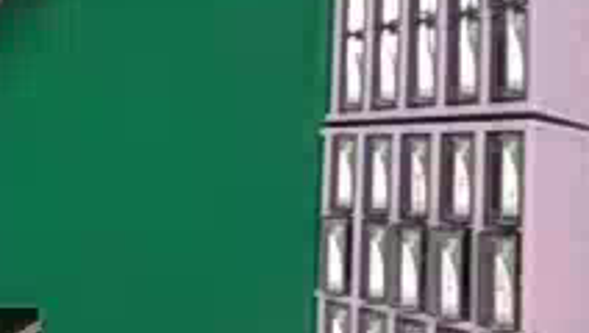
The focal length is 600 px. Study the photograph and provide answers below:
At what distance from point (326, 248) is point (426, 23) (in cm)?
23.2

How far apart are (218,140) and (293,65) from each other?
11.2 centimetres

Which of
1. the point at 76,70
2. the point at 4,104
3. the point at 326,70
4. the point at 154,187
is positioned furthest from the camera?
the point at 326,70

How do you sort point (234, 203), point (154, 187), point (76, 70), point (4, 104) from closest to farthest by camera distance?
point (4, 104), point (76, 70), point (154, 187), point (234, 203)

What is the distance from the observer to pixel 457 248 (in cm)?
47.7

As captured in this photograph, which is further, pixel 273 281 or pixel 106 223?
pixel 273 281

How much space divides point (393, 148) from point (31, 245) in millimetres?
305

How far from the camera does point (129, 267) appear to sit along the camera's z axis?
0.489 m

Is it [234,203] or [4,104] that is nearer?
[4,104]

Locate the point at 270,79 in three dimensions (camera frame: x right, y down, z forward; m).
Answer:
(-0.022, -0.084, 0.573)

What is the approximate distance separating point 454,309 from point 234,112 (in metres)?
0.253

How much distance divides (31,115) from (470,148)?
33.9cm

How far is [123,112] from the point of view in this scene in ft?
1.607

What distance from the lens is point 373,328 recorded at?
1.798ft

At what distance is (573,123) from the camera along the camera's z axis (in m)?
0.511

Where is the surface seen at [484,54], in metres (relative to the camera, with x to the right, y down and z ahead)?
(0.157, -0.093, 0.485)

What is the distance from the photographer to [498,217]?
0.462m

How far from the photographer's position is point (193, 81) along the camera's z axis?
0.525 m

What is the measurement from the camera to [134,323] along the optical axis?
0.491 meters

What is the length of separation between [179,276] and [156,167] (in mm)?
93

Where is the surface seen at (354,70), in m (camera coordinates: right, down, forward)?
(0.059, -0.095, 0.586)

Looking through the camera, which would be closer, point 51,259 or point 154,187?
point 51,259

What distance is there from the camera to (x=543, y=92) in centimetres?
46.7
